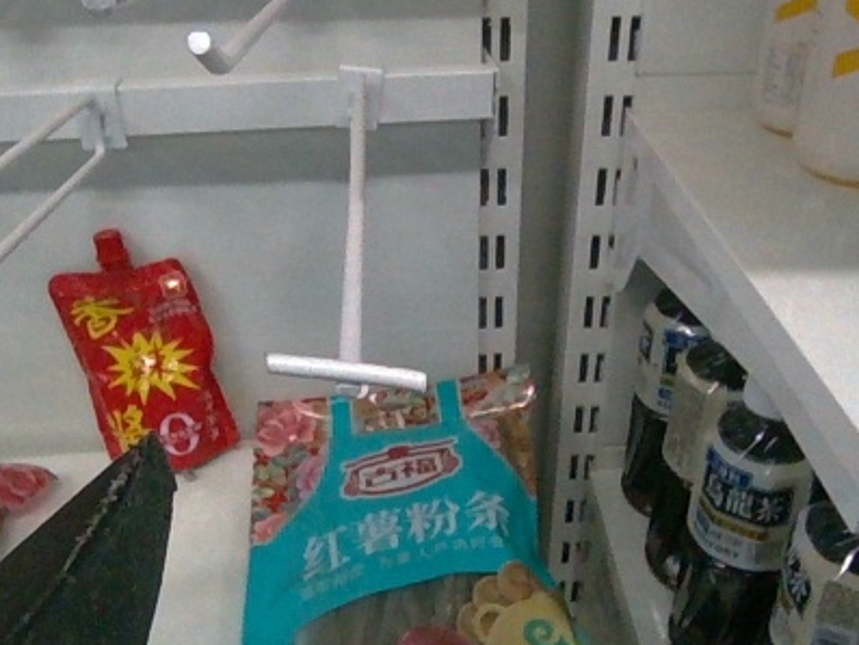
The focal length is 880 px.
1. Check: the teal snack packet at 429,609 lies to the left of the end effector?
Yes
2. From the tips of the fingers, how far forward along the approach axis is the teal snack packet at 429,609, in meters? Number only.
0.222
